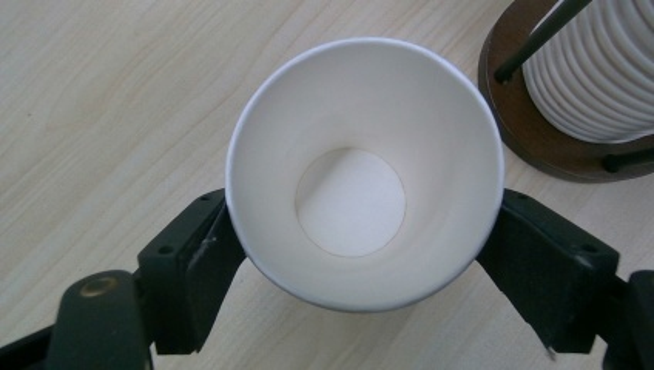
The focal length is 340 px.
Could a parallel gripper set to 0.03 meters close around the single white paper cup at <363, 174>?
no
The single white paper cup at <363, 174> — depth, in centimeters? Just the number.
13.7
